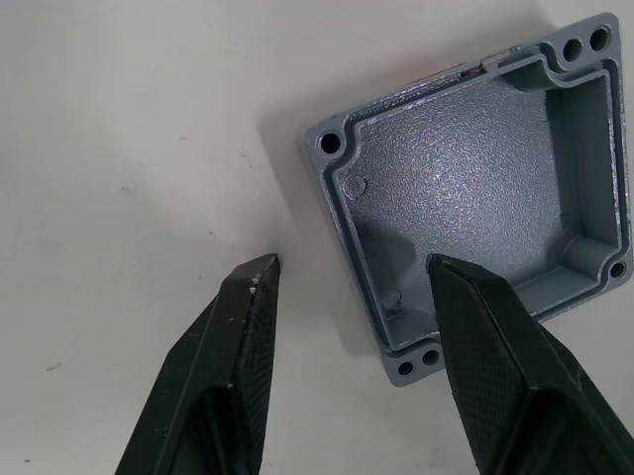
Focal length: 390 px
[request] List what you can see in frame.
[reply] A grey open rectangular enclosure half and two black gripper fingers, over a pale, lightly marked surface.
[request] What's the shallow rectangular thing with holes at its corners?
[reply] It's one half of a small enclosure, either the box or its lid, with its inside facing up.
[request] Camera distance of the spot at pixel (436, 212) in m? Digits only.
[reply] 0.101
[request] Distance from the spot at pixel (102, 81) to the lid at (475, 199) in m? Digits only.
[reply] 0.093
[request] Of the spot at pixel (216, 375) and the lid at (475, 199), which lies nearer to the camera?
[reply] spot at pixel (216, 375)
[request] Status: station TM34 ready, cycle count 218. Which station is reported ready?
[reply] Station TM34 is reported ready.
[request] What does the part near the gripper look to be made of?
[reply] It looks like painted or coated metal, probably cast.
